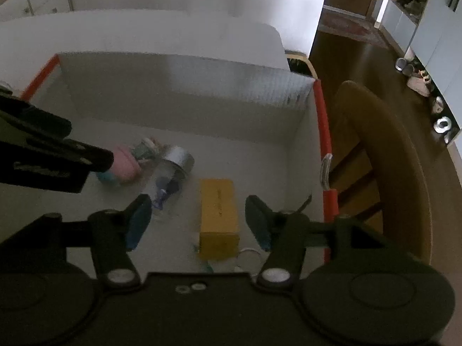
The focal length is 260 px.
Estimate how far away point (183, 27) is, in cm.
47.2
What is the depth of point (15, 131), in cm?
10.4
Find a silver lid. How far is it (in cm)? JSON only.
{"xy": [174, 154], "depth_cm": 25.1}
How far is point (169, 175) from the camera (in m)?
0.248
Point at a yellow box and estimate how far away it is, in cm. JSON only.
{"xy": [219, 238], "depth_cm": 18.9}
